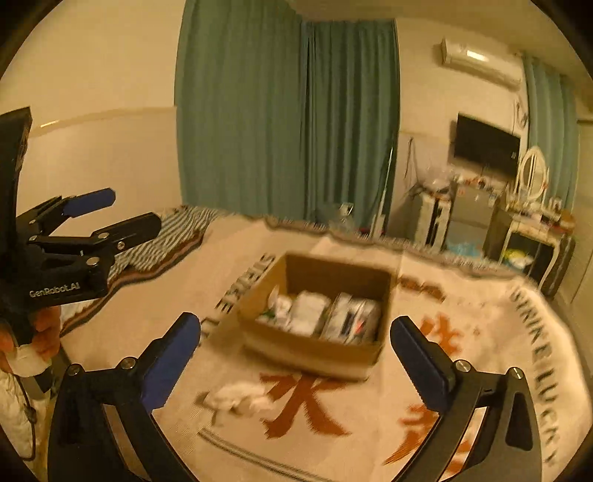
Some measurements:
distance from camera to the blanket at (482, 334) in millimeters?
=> approximately 342 mm
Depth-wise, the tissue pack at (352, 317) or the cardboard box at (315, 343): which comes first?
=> the cardboard box
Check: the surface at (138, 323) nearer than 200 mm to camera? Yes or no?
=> no
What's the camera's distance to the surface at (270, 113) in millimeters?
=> approximately 1510 mm
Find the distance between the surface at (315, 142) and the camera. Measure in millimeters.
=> approximately 2144 mm
